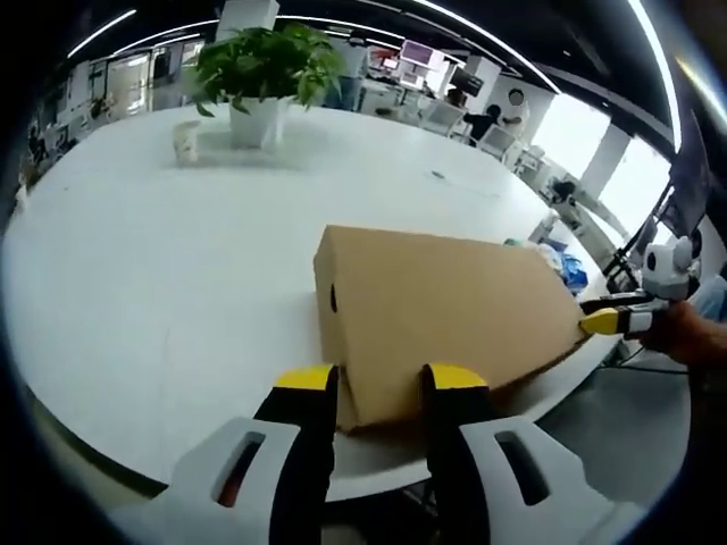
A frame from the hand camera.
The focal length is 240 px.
[INFO] how much farther the spot at (426, 199) is than the spot at (334, 337) (cm): 34.8
[INFO] the spot at (515, 128) distance from lens (cm): 268.9
[INFO] distance camera to the spot at (274, 277) (cm): 25.6
